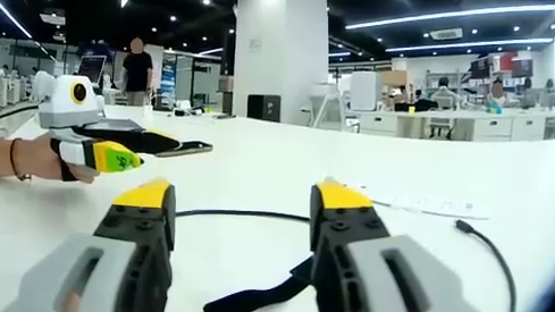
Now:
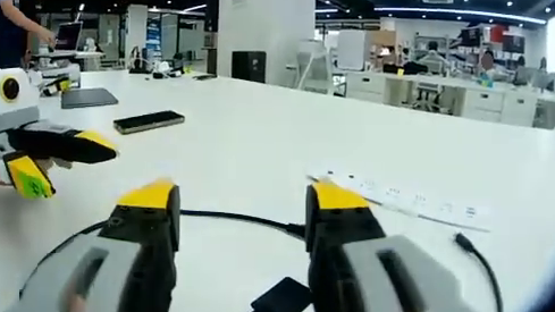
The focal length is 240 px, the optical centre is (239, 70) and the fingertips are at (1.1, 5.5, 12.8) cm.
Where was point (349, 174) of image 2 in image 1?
[360, 185]
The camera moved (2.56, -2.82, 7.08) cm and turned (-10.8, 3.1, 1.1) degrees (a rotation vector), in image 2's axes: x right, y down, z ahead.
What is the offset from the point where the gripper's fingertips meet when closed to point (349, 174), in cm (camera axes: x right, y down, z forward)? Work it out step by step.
In image 1: (360, 185)
Lens distortion: too large to triangulate
Depth by eye: about 30.7 cm
Right of the camera: about 16.3 cm
Down from the camera: about 15.6 cm
Offset = (right, down, depth) - fingertips = (16.3, 15.6, 30.7) - (1.1, 5.5, 12.8) = (15.2, 10.1, 17.9) cm
If I closed now, would that point be between the fingertips? no
